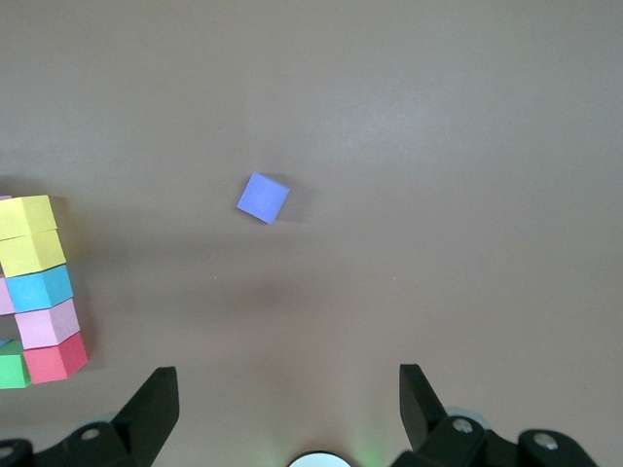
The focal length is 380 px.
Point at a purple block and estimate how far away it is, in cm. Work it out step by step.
Position in the image: (44, 328)
Opposite edges: (44, 309), (53, 345)
Span in pixels = sqrt((53 - 44)**2 + (345 - 309)**2) = 37 px
True span ~ 6.2 cm
Depth = focal length * true span / span in pixels = 380 * 6.2 / 37 = 63.7 cm
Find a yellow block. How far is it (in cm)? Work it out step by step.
Position in the image: (37, 252)
Opposite edges: (27, 236), (35, 272)
Span in pixels = sqrt((35 - 27)**2 + (272 - 236)**2) = 37 px
True span ~ 5.9 cm
Depth = focal length * true span / span in pixels = 380 * 5.9 / 37 = 60.6 cm
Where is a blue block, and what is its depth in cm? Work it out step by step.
Position in the image: (263, 199)
Opposite edges: (254, 215), (272, 180)
Span in pixels = sqrt((272 - 254)**2 + (215 - 180)**2) = 39 px
True span ~ 6.1 cm
Depth = focal length * true span / span in pixels = 380 * 6.1 / 39 = 59.4 cm
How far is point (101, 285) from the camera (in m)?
0.664
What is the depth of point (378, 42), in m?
0.590
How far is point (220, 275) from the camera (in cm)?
65.7
